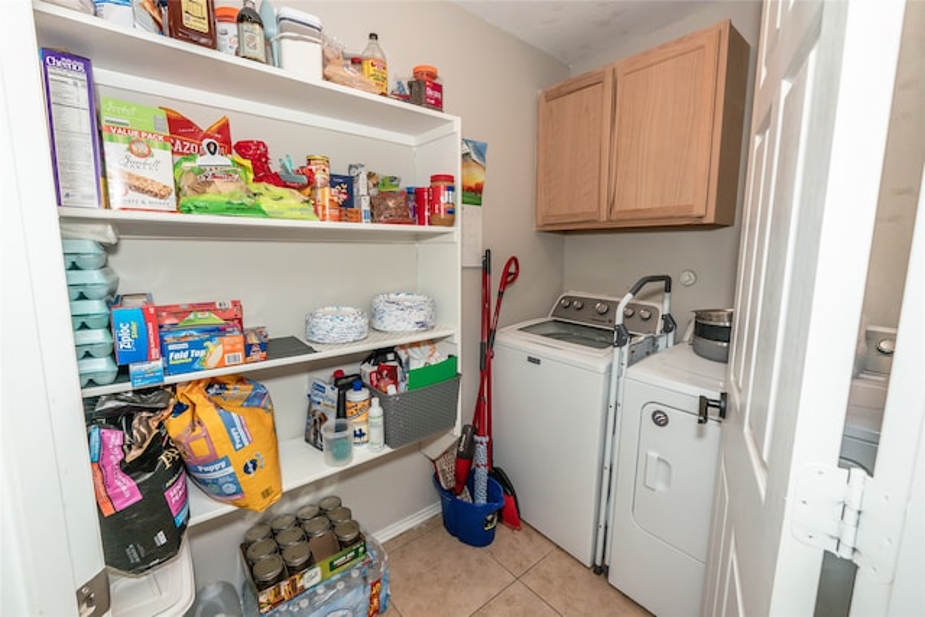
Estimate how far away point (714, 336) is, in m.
1.57
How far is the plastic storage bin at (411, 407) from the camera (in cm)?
152.4
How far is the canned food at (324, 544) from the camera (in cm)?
144.9
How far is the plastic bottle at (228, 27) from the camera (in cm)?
107.0
